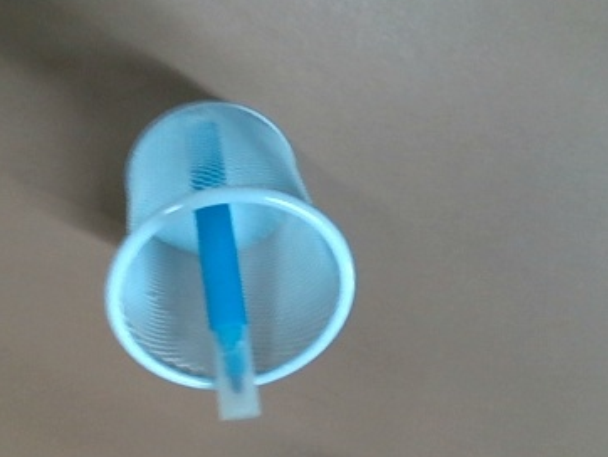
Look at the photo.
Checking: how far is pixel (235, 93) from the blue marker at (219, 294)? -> roughly 0.097 m
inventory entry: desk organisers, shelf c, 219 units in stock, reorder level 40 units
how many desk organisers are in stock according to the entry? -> there are 219 units in stock.
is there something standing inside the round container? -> yes, there's a long, thin object in it.
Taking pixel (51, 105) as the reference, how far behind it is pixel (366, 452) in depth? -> By about 0.166 m.
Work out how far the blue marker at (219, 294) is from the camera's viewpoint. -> Roughly 0.251 m.
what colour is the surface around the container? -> greyish brown
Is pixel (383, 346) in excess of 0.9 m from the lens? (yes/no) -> No
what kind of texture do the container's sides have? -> they have a fine mesh texture.
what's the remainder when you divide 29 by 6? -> the remainder is 5.
